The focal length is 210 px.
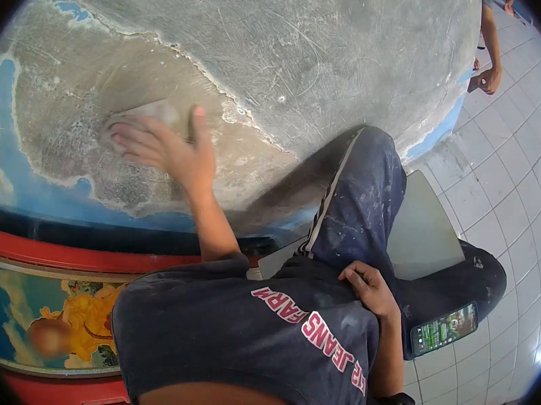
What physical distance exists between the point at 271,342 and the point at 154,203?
1.261 ft

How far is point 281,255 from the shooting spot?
25.92 inches

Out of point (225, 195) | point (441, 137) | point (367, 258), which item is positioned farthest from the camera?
point (441, 137)

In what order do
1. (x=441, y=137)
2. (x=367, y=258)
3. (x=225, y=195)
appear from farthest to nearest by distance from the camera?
(x=441, y=137) → (x=225, y=195) → (x=367, y=258)

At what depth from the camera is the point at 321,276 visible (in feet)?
1.264

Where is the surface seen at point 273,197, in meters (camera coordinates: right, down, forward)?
(0.009, -0.016, 0.637)

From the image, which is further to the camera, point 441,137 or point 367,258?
point 441,137

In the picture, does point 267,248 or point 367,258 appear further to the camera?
point 267,248

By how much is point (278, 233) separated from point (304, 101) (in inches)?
31.34

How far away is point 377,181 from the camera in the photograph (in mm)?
380

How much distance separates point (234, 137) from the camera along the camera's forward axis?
1.134 ft

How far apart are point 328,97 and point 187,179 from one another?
0.276 metres

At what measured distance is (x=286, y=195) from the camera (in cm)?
66.7

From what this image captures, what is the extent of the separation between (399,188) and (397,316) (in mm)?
293

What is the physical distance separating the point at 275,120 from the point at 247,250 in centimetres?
62.0

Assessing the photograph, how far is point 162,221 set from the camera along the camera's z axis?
0.492m

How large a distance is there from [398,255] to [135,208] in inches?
25.70

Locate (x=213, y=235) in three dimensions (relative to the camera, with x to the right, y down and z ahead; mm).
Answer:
(-97, 56, 343)

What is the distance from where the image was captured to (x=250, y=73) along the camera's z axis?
241 mm

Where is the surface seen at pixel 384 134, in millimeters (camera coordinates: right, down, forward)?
(251, -150, 391)

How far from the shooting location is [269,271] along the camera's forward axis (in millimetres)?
654

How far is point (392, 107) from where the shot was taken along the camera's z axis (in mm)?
401
